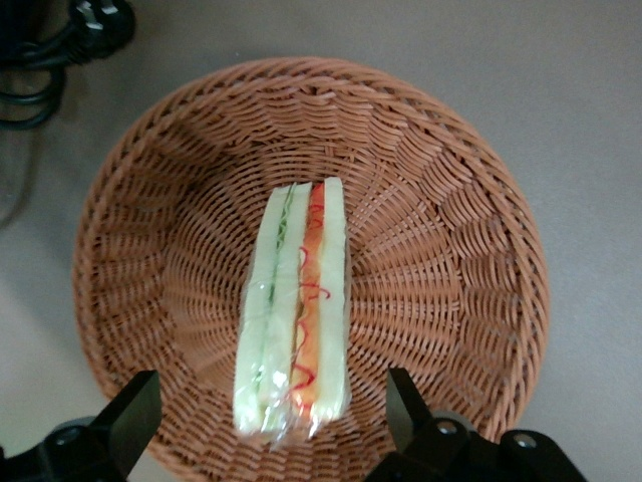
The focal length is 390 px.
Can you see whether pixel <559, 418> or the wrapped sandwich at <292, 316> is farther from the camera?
Pixel <559, 418>
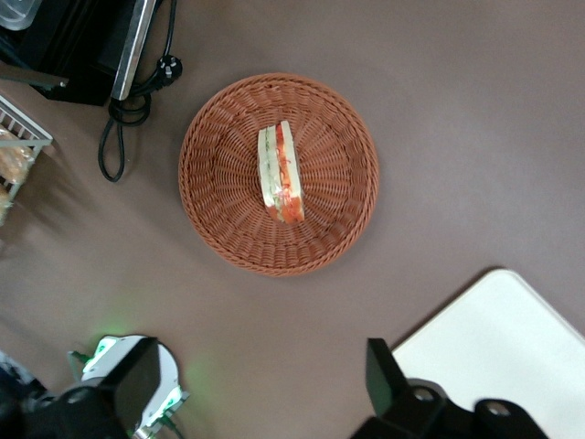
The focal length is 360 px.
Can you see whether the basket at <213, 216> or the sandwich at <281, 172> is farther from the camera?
The basket
